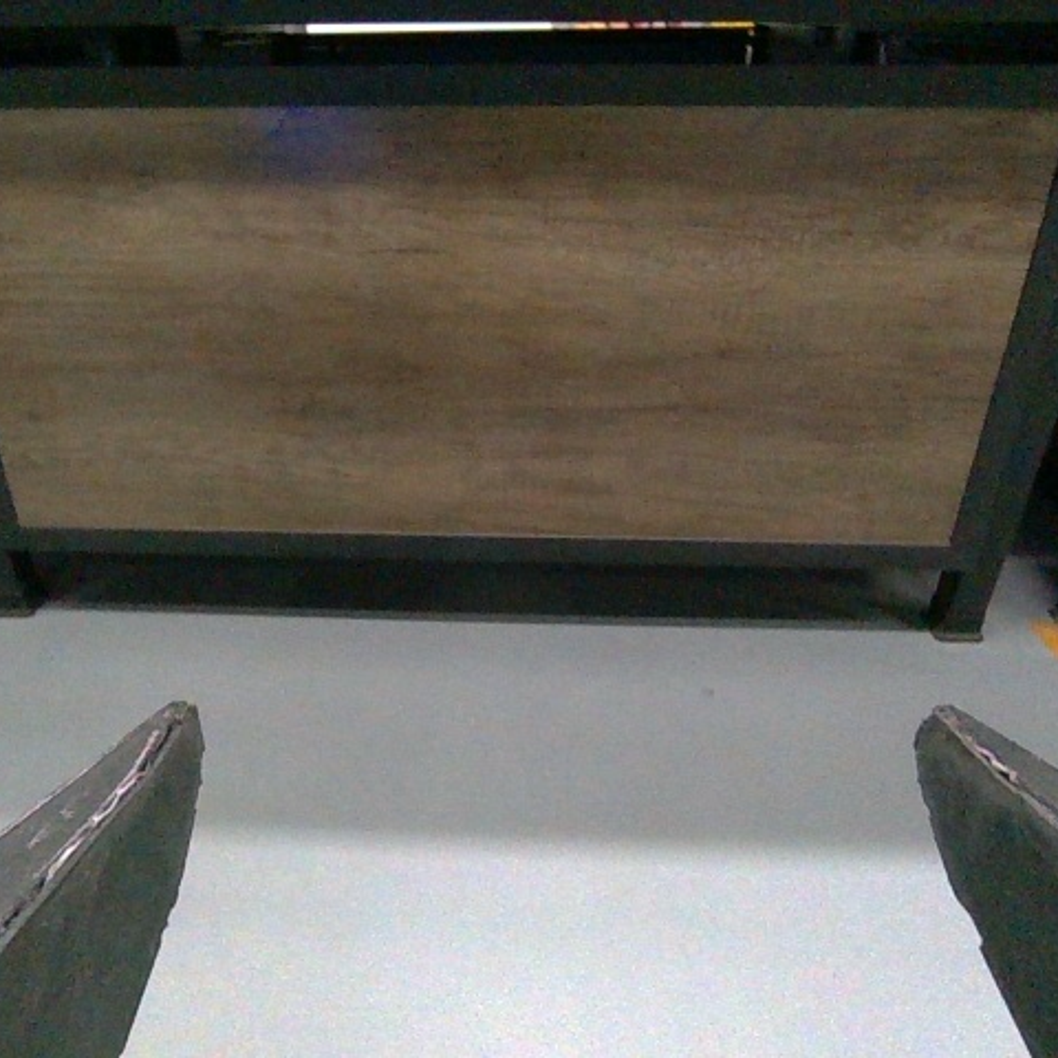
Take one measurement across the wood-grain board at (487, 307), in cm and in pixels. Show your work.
Actual span ≈ 40.0 cm
Opposite edges: (486, 533), (489, 108)
Span in pixels = √((489 − 486)² + (533 − 108)²) = 425 px
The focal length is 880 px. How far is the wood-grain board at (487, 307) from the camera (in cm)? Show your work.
Depth = focal length × actual span ÷ span in pixels = 880 × 40.0 ÷ 425 = 82.8 cm
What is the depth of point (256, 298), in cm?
79.5
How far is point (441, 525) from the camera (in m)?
0.915
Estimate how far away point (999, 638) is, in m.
0.952
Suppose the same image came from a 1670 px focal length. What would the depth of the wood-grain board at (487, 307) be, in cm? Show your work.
Depth = focal length × actual span ÷ span in pixels = 1670 × 40.0 ÷ 425 = 157.2 cm
